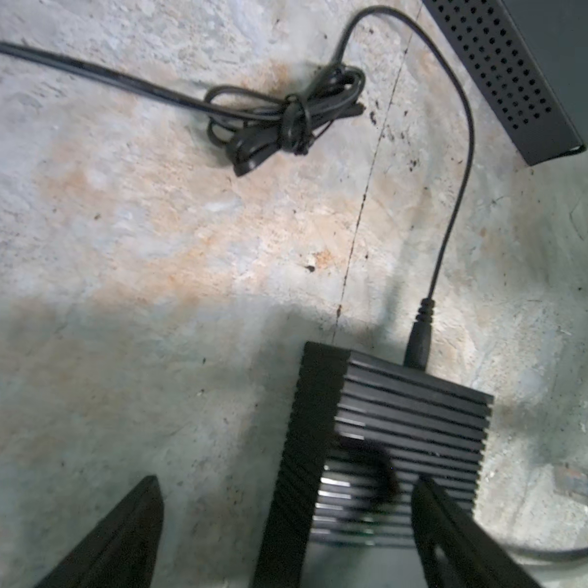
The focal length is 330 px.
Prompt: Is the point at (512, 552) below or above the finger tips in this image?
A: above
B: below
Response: B

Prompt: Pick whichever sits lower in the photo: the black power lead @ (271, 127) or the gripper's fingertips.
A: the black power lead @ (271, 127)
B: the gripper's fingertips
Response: B

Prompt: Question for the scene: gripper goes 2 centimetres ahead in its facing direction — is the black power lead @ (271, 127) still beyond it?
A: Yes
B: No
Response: A

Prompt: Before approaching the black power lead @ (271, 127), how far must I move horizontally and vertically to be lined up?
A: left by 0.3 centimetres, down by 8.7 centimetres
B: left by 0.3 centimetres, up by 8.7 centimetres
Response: B

